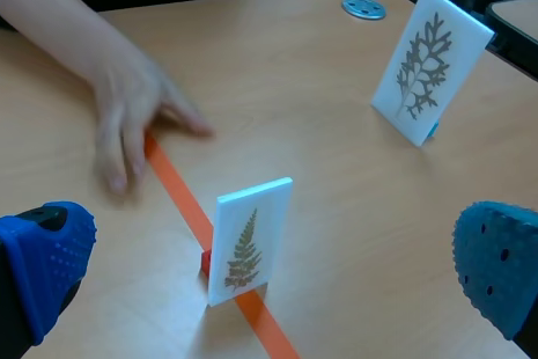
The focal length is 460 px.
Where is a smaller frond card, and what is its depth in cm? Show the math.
Location: (441, 44)
Edge pixels: (392, 121), (459, 9)
Apparent size = √((459 - 392)² + (121 - 9)²) = 131 px
Physical size ≈ 14.0 cm
Distance = focal length × physical size / apparent size = 460 × 14.0 / 131 = 49.2 cm
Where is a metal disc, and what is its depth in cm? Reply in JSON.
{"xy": [362, 7], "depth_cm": 73.1}
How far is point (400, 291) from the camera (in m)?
0.38
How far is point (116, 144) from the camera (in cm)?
41.7
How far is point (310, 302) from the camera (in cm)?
36.6
